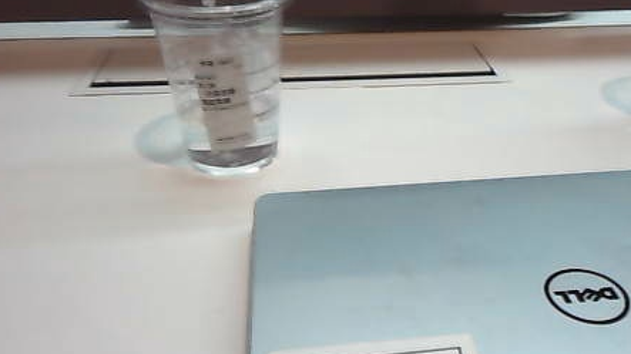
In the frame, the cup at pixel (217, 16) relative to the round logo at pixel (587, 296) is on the left.
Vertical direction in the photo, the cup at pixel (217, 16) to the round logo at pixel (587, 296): down.
